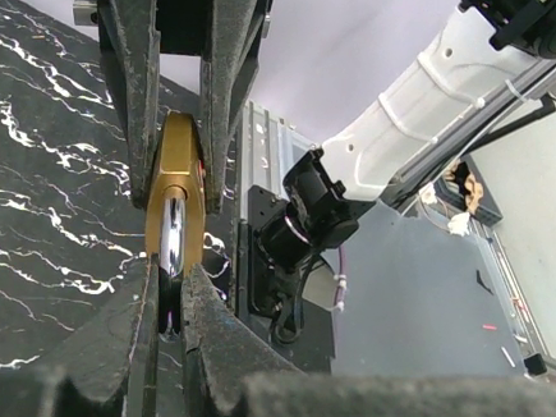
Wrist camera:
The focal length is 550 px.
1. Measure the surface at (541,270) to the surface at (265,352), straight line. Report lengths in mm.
Estimated: 2950 mm.
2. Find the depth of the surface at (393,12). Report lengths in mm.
782 mm, roughly.
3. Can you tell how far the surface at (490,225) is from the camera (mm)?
3036 mm, roughly.
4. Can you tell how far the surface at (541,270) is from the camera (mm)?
2774 mm, roughly.
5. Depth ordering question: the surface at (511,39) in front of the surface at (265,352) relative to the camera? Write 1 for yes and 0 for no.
0
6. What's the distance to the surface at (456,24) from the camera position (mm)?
Around 486 mm.
